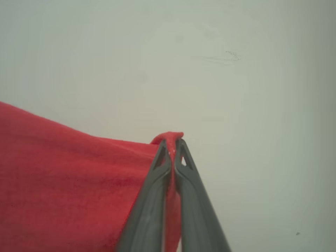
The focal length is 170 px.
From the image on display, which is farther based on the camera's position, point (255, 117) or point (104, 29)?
point (104, 29)

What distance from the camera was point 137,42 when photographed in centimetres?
34.0

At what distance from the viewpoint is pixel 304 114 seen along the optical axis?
0.287 meters

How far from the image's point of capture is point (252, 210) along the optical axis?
0.902ft

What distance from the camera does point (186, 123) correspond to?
30.8cm

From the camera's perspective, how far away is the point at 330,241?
0.834ft

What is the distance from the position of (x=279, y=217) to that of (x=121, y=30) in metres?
0.446

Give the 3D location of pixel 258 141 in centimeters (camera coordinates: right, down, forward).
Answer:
(15.8, 2.7, 29.0)

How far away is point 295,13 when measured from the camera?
322 millimetres

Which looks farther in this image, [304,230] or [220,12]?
[220,12]

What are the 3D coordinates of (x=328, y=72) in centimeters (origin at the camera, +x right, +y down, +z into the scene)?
(29.9, -10.2, 30.0)

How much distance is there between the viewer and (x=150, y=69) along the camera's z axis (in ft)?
1.081

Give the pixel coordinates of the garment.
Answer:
[42, 175]

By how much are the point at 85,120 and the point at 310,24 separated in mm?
466

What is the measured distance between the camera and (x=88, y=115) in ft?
1.077

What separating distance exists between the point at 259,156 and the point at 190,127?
13.1 cm

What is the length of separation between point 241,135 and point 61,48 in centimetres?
37.9
